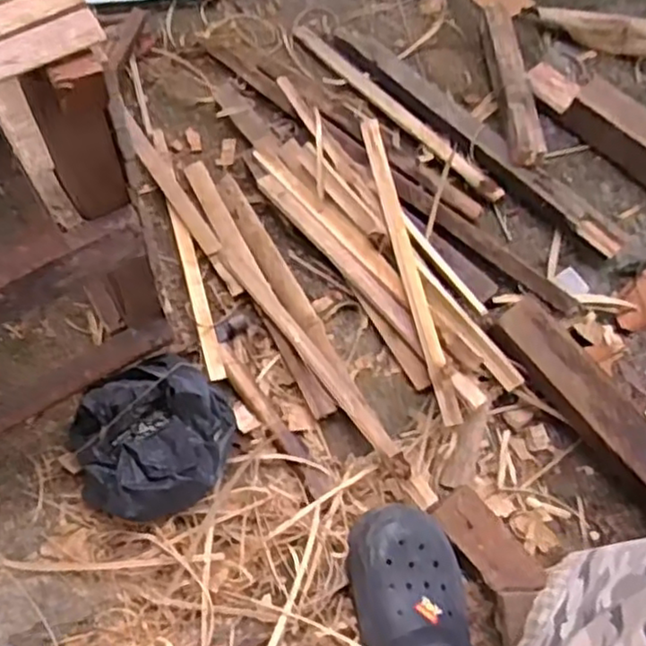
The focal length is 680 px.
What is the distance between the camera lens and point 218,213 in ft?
2.908

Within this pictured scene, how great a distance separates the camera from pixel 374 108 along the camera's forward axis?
98.0 centimetres

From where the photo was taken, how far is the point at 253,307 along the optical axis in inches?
32.84

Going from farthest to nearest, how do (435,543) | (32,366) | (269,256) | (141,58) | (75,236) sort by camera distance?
(141,58) > (269,256) > (32,366) > (435,543) > (75,236)

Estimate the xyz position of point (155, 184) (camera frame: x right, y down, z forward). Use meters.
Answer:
(-0.217, -0.177, 0.884)

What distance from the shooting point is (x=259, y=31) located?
40.48 inches

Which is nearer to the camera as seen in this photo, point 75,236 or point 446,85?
point 75,236

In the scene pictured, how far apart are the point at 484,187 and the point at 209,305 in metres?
0.392

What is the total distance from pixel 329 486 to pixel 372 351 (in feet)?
0.605

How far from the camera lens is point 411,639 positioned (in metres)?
0.650

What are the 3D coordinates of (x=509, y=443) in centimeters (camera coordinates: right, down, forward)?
(22.3, 14.8, 83.8)

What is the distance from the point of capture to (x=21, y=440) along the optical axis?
751mm

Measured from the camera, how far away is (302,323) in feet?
2.730

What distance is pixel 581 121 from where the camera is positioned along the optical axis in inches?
38.27

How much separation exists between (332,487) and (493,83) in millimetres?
607

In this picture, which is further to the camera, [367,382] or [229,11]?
[229,11]

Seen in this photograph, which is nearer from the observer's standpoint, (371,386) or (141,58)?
(371,386)

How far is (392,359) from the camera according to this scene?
2.749ft

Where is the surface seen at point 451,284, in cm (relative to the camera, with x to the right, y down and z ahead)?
(15.0, -4.3, 83.9)

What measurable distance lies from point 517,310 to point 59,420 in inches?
22.06

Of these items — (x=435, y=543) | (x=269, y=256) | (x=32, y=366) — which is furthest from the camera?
(x=269, y=256)

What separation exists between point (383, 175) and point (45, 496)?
54.7 centimetres

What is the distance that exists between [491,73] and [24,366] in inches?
29.00
